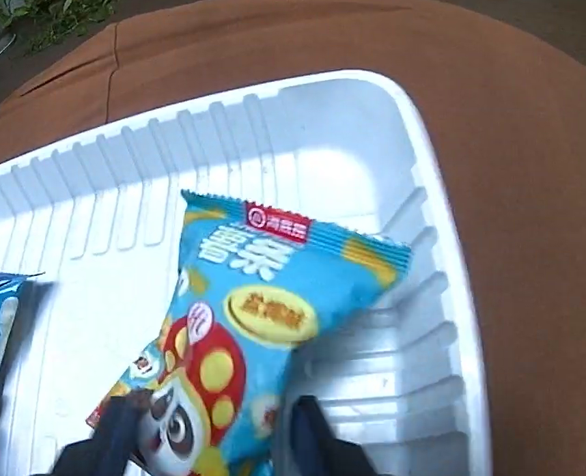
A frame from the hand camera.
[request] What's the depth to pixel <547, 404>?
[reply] 4.7 inches
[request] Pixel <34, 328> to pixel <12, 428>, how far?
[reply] 2.1 inches
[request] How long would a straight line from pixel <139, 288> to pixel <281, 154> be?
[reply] 3.5 inches
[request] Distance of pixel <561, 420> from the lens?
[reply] 4.5 inches
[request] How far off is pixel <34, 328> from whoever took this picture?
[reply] 7.0 inches
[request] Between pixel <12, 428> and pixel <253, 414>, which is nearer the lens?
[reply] Pixel <253, 414>
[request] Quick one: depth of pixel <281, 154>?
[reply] 7.5 inches
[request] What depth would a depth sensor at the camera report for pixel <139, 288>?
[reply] 7.0 inches
